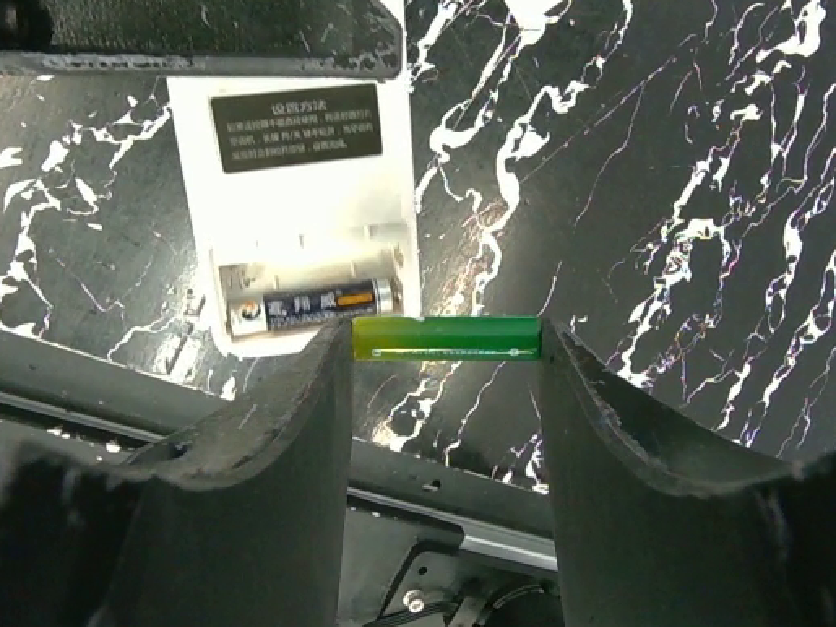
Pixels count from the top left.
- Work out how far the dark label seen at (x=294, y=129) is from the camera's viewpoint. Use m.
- 0.14 meters
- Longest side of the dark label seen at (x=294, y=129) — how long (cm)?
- 4 centimeters
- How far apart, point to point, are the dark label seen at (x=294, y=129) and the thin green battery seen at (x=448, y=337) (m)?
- 0.06 meters
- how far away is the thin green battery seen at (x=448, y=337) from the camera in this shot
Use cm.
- 14 centimeters
